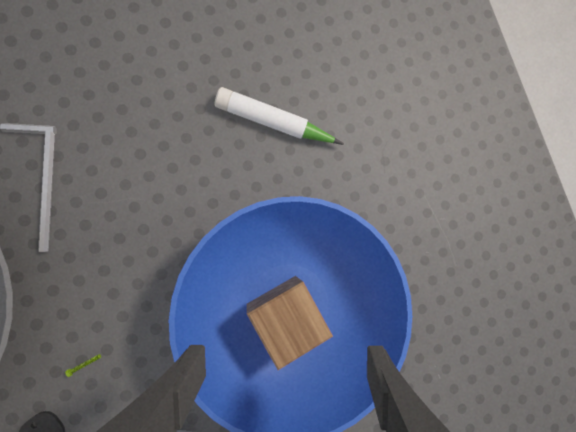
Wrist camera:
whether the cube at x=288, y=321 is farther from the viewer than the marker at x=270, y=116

No

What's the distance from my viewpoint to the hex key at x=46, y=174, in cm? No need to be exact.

25

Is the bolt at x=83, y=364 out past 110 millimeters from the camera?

Yes

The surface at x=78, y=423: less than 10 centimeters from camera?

No

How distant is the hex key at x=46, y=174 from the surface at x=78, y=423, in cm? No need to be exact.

16

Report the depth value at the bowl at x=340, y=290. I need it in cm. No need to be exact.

27

